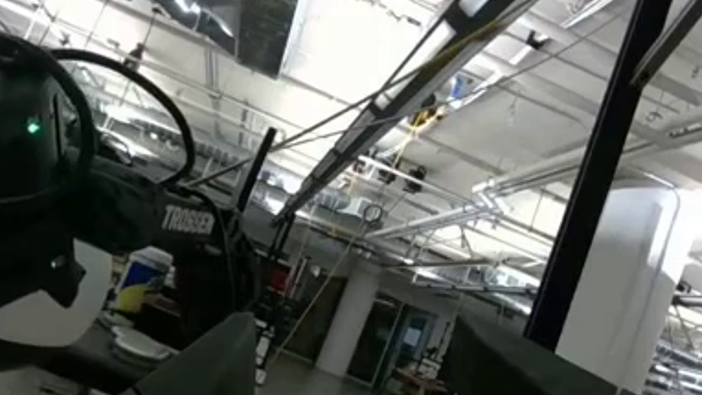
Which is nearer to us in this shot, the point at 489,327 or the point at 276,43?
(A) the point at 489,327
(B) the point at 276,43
A
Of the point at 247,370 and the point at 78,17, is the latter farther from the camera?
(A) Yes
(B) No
A
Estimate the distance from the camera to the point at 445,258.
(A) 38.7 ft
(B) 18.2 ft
B
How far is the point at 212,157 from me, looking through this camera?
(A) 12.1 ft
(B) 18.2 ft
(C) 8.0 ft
B
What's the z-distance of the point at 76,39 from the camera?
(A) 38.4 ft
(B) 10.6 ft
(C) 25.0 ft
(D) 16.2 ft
D
